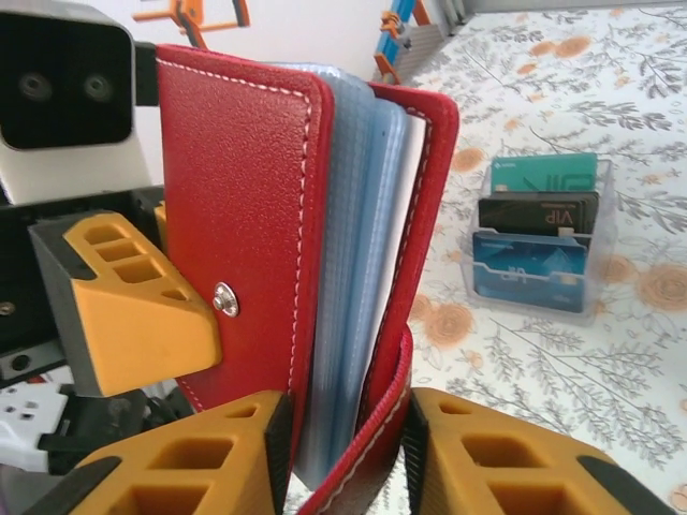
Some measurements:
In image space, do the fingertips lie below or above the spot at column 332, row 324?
Below.
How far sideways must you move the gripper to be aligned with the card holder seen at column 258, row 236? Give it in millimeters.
Left: 18 millimeters.
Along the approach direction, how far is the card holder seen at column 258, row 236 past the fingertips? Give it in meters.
0.009 meters.
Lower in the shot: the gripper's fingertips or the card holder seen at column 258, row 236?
The gripper's fingertips.
